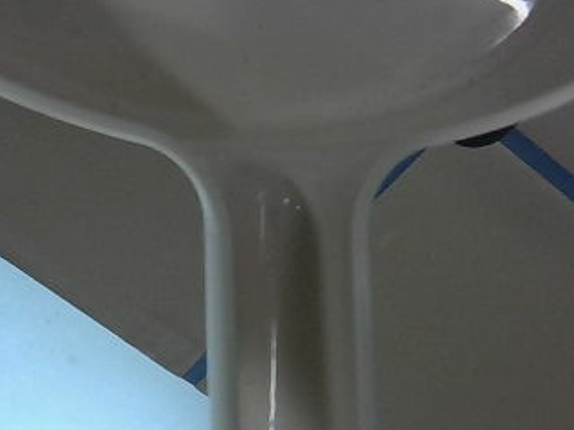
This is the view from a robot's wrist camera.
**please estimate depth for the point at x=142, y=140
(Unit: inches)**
I'd say 6.4 inches.

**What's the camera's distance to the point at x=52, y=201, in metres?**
Somewhere near 0.451 metres.

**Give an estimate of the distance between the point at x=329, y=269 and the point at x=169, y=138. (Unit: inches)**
Just about 1.5 inches.

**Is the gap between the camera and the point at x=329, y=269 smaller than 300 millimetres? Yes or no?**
yes

